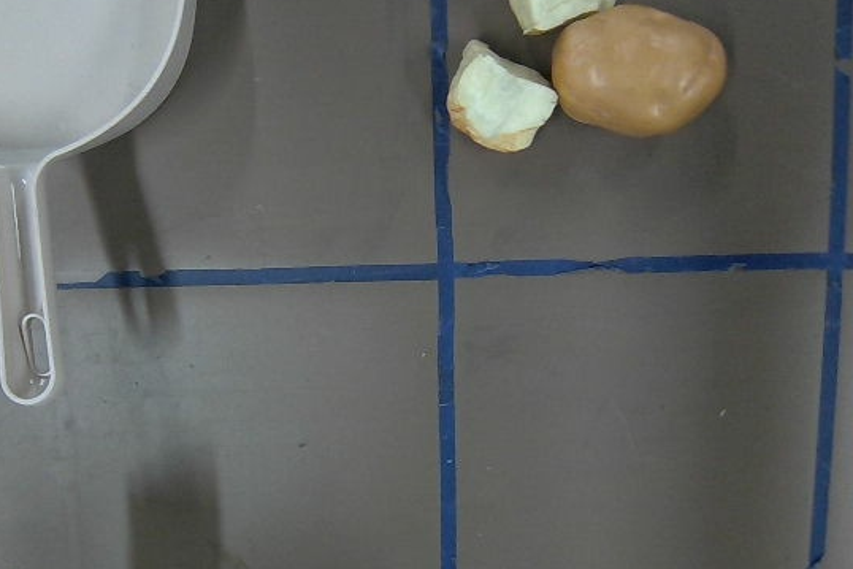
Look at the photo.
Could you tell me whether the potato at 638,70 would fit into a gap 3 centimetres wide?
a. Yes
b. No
b.
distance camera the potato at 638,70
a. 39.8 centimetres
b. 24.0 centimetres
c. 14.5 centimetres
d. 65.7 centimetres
a.
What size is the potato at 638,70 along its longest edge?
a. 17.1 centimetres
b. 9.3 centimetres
b.
